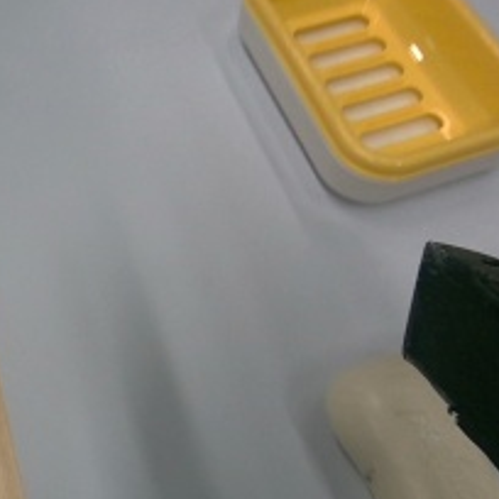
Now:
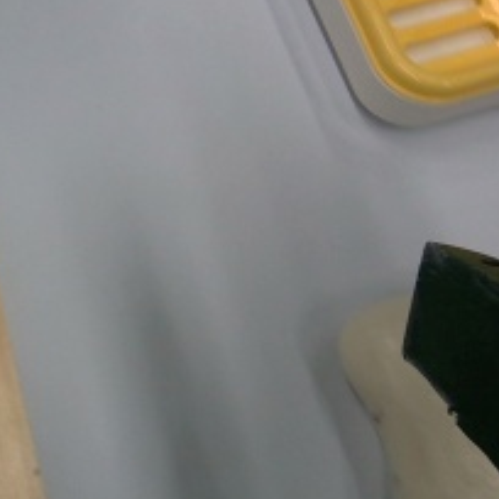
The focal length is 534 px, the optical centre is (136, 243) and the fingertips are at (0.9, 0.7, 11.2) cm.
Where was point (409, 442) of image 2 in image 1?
[402, 497]
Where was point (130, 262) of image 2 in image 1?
[122, 332]
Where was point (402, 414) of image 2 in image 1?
[391, 469]
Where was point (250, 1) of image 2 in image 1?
[224, 104]
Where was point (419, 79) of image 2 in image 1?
[374, 160]
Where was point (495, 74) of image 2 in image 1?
[440, 154]
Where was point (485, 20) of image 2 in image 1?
[427, 112]
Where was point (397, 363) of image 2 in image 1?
[382, 420]
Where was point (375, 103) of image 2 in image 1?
[340, 184]
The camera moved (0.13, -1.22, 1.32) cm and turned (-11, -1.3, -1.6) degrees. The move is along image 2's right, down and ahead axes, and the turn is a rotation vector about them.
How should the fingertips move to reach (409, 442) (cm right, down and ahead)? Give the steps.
Match in image 1: (402, 497)
Lens distortion: small
Corrected for the turn = (402, 497) rotated by (11, 1.3, 1.6) degrees = (393, 389)
Disparity in y = 389 - 442 = -53 px
Pixels from centre = 389 - 243 = 146 px
Depth = (focal length · move down - pixels from centre · move ahead) / disparity = (534 · (-1.22) - 146 · 1.32) / (-53) = (-651.48 - 192.72) / (-53) = -844.2 / (-53) = 15.9 cm
Right of the camera = (x - centre x) · depth / focal length = (409 - 136) · 15.9 / 534 = 8.1 cm
Down from the camera = (y - centre y) · depth / focal length = (442 - 243) · 15.9 / 534 = 5.9 cm
From the fingertips = (right, down, depth) - fingertips = (8.1, 5.9, 15.9) - (0.9, 0.7, 11.2) = (7.2, 5.2, 4.7) cm
If I closed now, would that point be between the fingertips? no
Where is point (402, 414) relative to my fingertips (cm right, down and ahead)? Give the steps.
Match in image 1: (391, 469)
Lens distortion: small
Corrected for the turn = (391, 469) rotated by (11, 1.3, 1.6) degrees = (385, 364)
Disparity in y = 364 - 414 = -50 px
Pixels from centre = 364 - 243 = 121 px
Depth = (focal length · move down - pixels from centre · move ahead) / disparity = (534 · (-1.22) - 121 · 1.32) / (-50) = (-651.48 - 159.72) / (-50) = -811.2 / (-50) = 16.2 cm
Right of the camera = (x - centre x) · depth / focal length = (402 - 136) · 16.2 / 534 = 8.1 cm
Down from the camera = (y - centre y) · depth / focal length = (414 - 243) · 16.2 / 534 = 5.2 cm
From the fingertips = (right, down, depth) - fingertips = (8.1, 5.2, 16.2) - (0.9, 0.7, 11.2) = (7.2, 4.5, 5.0) cm
If I closed now, would that point be between the fingertips? no
